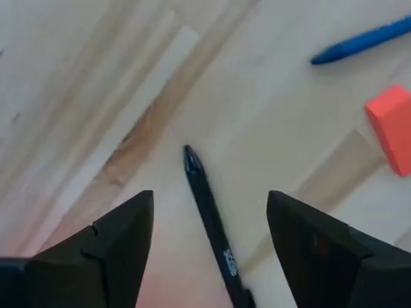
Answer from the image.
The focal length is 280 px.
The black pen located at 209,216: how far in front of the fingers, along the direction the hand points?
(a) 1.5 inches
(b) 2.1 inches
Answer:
(a) 1.5 inches
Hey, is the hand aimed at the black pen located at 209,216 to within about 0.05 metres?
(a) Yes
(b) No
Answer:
(a) Yes
